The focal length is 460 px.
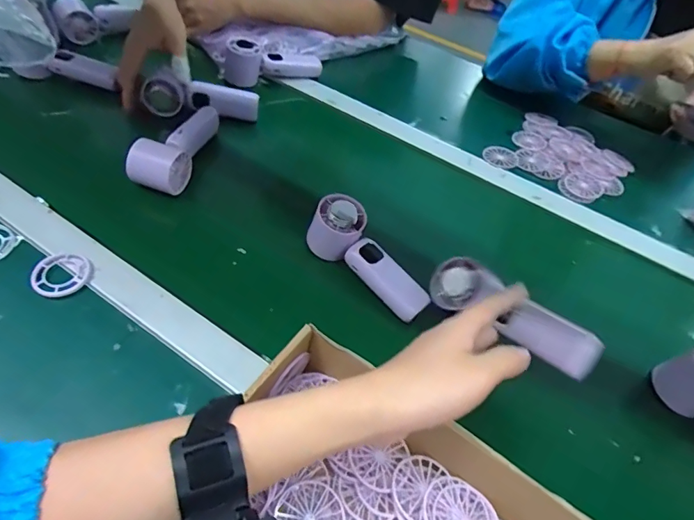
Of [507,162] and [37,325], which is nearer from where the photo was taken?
[37,325]

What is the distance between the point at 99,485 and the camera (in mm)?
215

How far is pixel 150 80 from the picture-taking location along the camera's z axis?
605 mm

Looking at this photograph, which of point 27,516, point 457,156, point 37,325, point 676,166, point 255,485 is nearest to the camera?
point 27,516

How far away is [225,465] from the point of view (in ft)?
0.760

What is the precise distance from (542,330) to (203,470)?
28.3 cm

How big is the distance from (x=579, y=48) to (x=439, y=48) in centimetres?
63.1

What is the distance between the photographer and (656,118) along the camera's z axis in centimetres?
84.0

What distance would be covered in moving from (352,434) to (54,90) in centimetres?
70.0

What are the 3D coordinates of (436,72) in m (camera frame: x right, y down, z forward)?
(0.226, -0.476, 1.167)

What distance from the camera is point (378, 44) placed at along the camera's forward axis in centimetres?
85.8

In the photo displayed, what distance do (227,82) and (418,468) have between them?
63.5 cm

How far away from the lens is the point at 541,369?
0.569m

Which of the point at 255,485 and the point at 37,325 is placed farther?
the point at 37,325

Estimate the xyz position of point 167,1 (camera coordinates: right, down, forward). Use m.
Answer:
(-0.245, -0.353, 0.610)

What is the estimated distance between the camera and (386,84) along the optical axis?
3.064ft

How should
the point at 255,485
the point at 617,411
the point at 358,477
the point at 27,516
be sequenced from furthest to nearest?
the point at 617,411
the point at 358,477
the point at 255,485
the point at 27,516

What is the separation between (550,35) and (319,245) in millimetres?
533

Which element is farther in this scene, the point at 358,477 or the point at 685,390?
the point at 685,390

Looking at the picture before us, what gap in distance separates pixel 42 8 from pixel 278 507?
2.664 feet

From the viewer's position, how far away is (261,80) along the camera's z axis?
755mm

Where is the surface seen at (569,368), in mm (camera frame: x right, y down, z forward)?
(181, 89, 379)

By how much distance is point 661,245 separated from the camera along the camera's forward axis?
63.1cm
